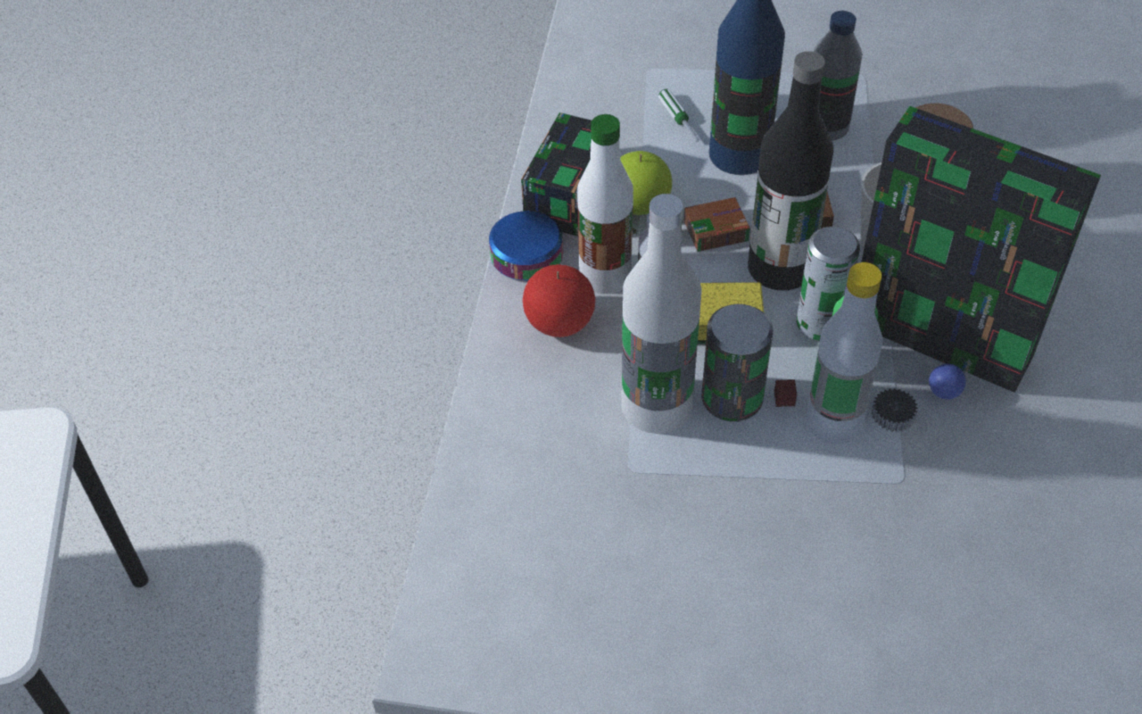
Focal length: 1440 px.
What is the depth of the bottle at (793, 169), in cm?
150.1
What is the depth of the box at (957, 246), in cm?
140.4
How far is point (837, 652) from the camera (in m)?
1.35
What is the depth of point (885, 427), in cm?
151.1
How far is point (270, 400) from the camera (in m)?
2.66
